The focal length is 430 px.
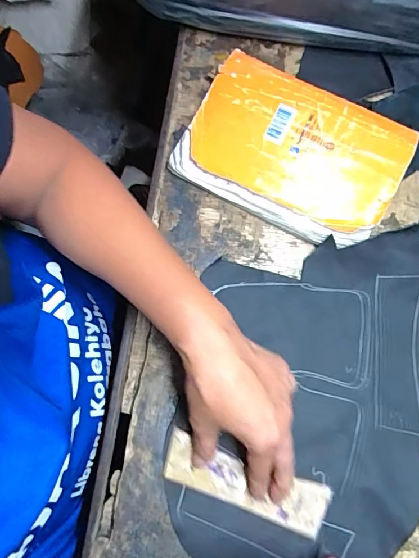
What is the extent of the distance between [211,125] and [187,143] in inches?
1.20

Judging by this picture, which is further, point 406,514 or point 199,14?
point 199,14

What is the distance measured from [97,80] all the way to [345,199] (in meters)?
0.878

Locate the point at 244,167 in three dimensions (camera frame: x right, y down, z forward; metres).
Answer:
(0.033, -0.105, 0.401)

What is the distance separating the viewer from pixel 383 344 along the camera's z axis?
382 mm

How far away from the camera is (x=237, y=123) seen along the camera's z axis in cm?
40.8

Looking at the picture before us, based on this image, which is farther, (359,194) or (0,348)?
(359,194)

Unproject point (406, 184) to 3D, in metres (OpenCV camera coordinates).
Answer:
(0.193, -0.094, 0.424)

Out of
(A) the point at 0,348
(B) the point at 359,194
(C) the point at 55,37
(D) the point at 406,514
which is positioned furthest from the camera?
(C) the point at 55,37

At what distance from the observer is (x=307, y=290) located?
0.391m

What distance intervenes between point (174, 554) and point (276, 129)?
0.375 metres

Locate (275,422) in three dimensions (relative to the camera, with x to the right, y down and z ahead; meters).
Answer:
(0.045, 0.098, 0.295)

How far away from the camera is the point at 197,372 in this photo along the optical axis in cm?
29.0

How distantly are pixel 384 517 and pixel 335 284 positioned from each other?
0.190 meters

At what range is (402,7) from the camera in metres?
0.393

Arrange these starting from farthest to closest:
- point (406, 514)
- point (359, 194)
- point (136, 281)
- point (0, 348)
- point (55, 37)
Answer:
point (55, 37) → point (359, 194) → point (406, 514) → point (136, 281) → point (0, 348)

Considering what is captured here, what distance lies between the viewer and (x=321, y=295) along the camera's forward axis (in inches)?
15.35

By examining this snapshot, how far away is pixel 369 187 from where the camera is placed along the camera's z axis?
396 mm

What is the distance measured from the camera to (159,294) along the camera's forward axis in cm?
30.0

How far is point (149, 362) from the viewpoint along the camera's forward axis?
0.370 metres

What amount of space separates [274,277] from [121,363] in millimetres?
157

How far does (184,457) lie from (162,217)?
213 millimetres

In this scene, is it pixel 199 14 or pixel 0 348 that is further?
pixel 199 14
